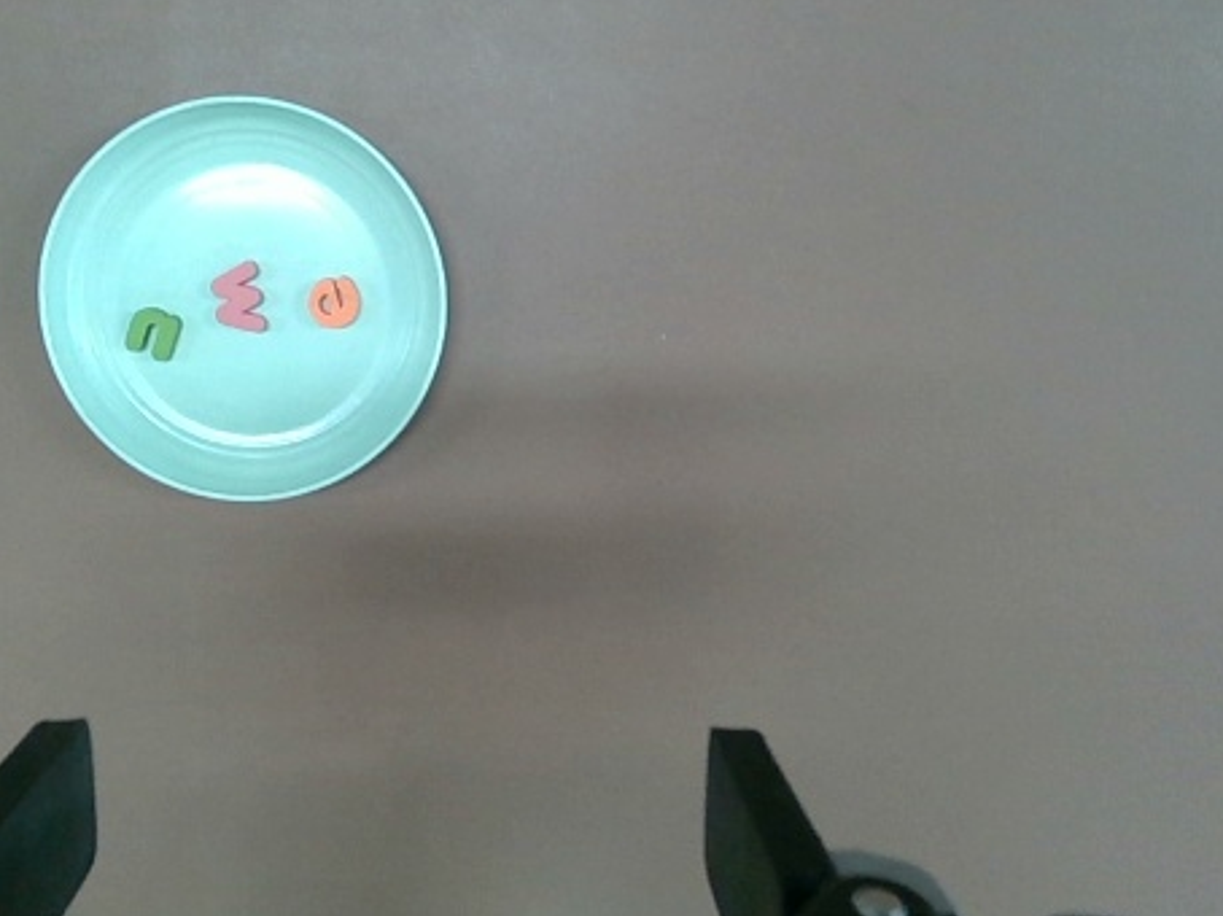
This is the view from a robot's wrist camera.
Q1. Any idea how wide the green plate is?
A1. Around 0.200 m.

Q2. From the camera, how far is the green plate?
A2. Around 0.534 m.

